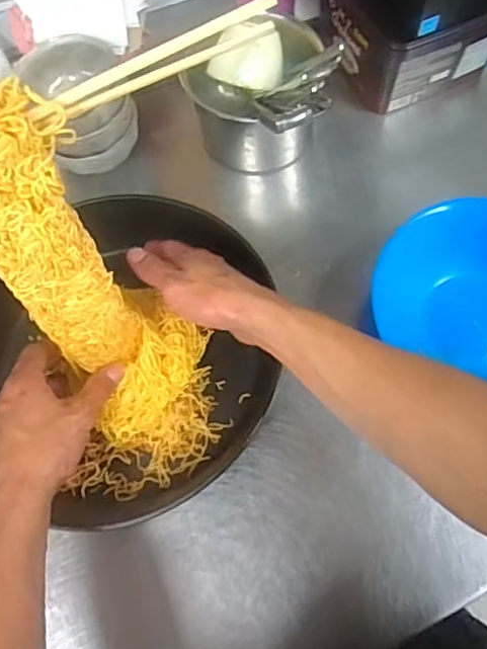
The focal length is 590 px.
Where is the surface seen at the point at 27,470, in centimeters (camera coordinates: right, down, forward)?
(-14.4, 9.6, 42.3)

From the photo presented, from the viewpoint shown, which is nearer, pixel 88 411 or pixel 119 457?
pixel 88 411

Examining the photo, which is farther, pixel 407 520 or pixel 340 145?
pixel 340 145

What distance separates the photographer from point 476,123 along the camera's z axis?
73.4cm

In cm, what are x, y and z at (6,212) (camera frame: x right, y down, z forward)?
(-12.5, -6.0, 31.5)

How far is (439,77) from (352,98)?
0.381 feet

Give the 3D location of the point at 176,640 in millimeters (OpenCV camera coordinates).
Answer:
(-53, 257, 525)

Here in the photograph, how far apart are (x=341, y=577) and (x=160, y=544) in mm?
160

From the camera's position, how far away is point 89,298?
433 mm

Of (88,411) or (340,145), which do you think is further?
(340,145)

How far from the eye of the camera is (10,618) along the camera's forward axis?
1.212 feet

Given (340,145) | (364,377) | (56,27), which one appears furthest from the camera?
(340,145)

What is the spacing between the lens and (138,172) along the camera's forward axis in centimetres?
72.2

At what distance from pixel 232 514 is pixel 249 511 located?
1.5cm

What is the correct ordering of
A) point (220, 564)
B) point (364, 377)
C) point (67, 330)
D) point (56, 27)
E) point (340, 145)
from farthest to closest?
point (340, 145)
point (56, 27)
point (220, 564)
point (67, 330)
point (364, 377)

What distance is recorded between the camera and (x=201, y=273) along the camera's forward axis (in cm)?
46.4

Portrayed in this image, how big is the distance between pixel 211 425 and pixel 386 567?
0.196m

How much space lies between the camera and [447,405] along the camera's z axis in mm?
366

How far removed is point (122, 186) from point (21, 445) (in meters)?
0.383

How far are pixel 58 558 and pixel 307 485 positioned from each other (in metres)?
0.222

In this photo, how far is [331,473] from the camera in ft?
1.820

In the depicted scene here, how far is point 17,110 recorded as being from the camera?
0.270 meters

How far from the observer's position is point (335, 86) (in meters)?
0.744
